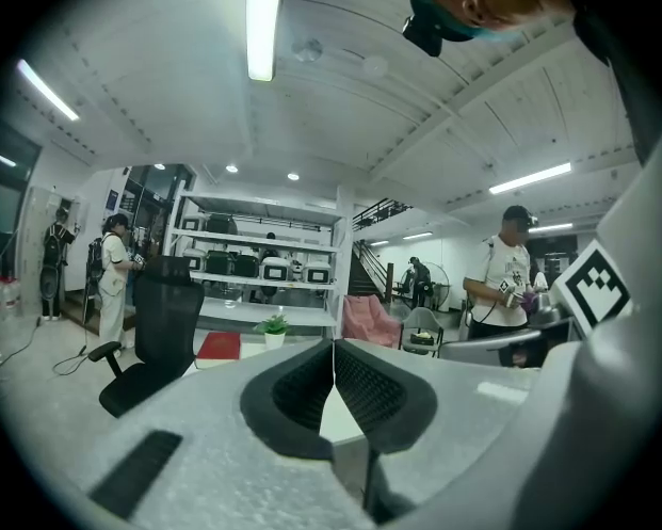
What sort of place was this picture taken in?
An indoor workshop or lab-like room
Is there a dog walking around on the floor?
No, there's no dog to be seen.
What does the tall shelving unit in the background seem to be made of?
It looks like it's made of white-painted metal.
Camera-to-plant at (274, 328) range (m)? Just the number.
0.75
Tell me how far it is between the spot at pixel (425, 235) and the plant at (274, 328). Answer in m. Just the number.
5.78
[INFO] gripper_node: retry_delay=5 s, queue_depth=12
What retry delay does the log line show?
5 s
